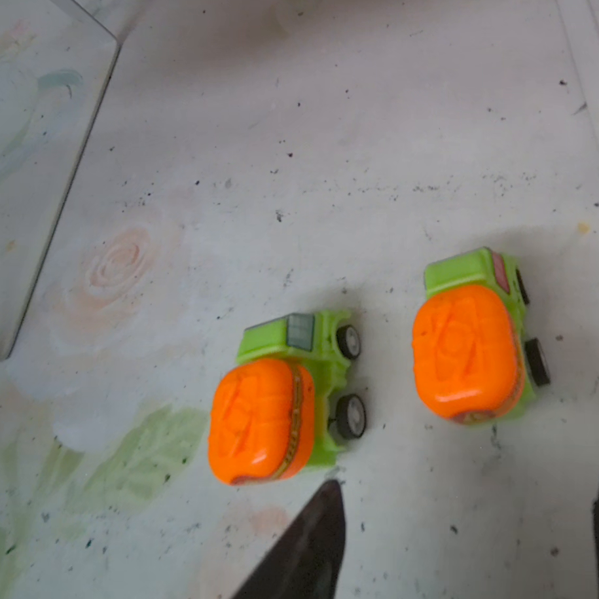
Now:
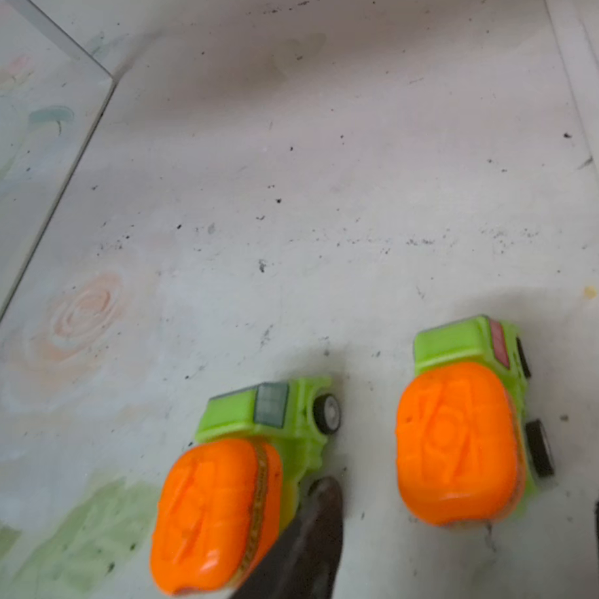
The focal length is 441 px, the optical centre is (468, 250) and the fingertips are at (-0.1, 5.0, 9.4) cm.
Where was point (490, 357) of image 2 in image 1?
[492, 282]
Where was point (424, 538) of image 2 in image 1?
[438, 440]
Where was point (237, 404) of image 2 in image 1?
[271, 331]
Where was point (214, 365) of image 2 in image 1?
[242, 306]
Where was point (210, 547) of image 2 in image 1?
[259, 443]
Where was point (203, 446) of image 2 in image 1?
[245, 366]
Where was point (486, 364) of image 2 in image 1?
[489, 287]
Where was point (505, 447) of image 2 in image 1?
[506, 352]
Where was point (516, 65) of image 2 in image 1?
[514, 14]
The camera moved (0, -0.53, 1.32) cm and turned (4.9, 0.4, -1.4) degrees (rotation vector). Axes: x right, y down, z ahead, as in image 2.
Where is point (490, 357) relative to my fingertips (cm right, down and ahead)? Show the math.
Match in image 1: (492, 282)
Lens distortion: small, but non-square pixels can throw off triangulation
Depth ~ 10.5 cm
Right of the camera = (x - centre x) * depth / focal length = (490 - 468) * 10.5 / 441 = 0.5 cm
Down from the camera = (y - centre y) * depth / focal length = (357 - 250) * 10.5 / 441 = 2.5 cm
Offset = (right, down, depth) - fingertips = (0.5, 2.5, 10.5) - (-0.1, 5.0, 9.4) = (0.6, -2.5, 1.1) cm
Between the fingers? no
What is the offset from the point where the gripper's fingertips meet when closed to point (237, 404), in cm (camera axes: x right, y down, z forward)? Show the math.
Match in image 1: (271, 331)
Lens distortion: small, but non-square pixels can throw off triangulation
Depth ~ 11.3 cm
Right of the camera ~ -5.9 cm
Down from the camera ~ 3.6 cm
Offset = (right, down, depth) - fingertips = (-5.9, 3.6, 11.3) - (-0.1, 5.0, 9.4) = (-5.8, -1.4, 1.9) cm
Between the fingers? no
